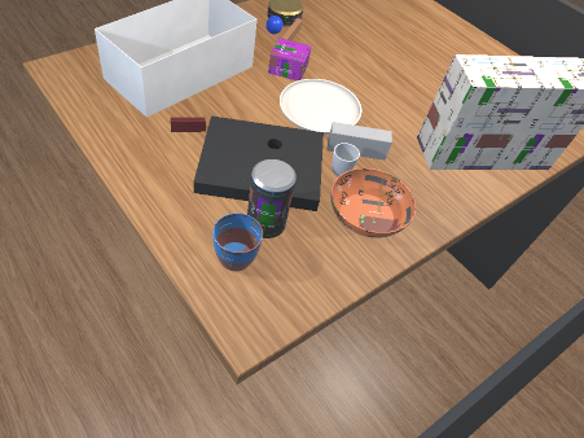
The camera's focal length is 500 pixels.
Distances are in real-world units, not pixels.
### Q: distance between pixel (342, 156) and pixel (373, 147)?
6.3cm

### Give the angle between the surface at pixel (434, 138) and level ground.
90°

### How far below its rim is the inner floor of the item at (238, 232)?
6.1cm

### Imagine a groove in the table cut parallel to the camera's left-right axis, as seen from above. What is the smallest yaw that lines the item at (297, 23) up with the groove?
68°

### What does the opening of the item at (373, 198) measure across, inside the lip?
13.9cm

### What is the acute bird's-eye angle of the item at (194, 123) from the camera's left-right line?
9°

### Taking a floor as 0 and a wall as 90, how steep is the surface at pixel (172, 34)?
90°

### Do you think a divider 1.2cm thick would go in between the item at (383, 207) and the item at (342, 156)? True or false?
true

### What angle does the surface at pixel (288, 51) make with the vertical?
89°

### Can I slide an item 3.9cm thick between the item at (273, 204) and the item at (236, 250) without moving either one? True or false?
false

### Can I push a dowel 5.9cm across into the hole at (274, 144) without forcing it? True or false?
false

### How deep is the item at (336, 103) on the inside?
1.2cm

